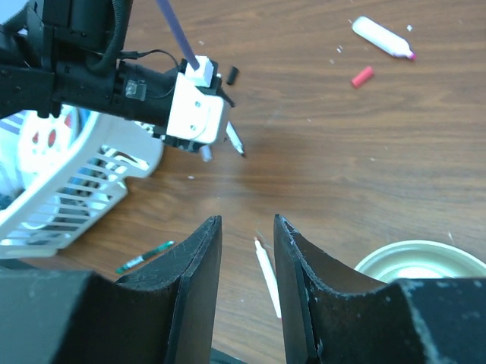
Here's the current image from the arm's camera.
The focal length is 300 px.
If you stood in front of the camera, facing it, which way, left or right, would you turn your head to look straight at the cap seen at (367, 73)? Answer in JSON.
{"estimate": "left"}

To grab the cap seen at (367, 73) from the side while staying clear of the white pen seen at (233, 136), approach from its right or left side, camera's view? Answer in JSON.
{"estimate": "right"}

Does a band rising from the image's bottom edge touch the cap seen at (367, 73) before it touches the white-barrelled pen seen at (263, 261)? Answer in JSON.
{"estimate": "no"}

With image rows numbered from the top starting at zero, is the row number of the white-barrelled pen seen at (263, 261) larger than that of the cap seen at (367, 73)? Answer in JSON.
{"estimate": "yes"}

